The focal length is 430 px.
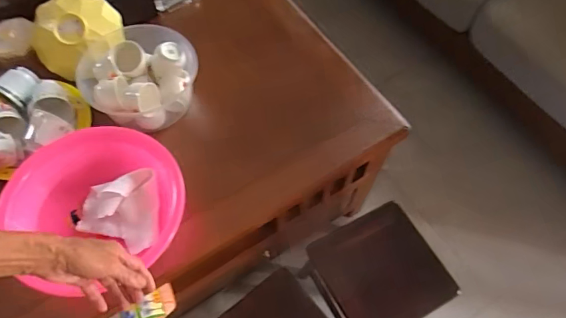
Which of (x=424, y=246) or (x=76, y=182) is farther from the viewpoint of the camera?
(x=424, y=246)

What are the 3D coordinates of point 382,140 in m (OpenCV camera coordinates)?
(0.215, -0.041, 0.937)

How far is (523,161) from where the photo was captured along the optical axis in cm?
149.8

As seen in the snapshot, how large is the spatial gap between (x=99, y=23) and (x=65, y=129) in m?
0.270

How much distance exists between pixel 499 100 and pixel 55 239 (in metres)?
1.525

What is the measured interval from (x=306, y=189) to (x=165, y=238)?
297 millimetres

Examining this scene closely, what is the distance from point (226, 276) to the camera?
106.9 centimetres

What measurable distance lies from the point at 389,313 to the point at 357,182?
32.4 centimetres

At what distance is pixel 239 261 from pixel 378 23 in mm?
1304

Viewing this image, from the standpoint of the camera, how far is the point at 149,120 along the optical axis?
89.3 centimetres

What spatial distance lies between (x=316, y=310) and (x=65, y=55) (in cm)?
79.9

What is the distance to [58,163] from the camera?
2.646ft

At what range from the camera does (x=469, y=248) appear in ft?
4.628

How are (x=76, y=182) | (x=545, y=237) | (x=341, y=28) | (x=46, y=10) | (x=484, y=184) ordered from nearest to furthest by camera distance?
1. (x=76, y=182)
2. (x=46, y=10)
3. (x=545, y=237)
4. (x=484, y=184)
5. (x=341, y=28)

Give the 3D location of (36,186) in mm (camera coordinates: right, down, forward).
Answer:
(-460, 52, 800)

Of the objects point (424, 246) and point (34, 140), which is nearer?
point (34, 140)

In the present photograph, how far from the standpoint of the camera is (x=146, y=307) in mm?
882

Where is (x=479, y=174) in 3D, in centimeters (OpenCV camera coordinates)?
(70.5, 5.7, 154.8)

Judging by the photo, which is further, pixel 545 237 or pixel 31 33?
pixel 545 237

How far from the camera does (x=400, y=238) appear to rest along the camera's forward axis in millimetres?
1088

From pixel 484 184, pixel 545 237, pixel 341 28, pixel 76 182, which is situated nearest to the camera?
pixel 76 182

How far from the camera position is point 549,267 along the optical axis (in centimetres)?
131.5

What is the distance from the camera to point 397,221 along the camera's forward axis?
3.612ft
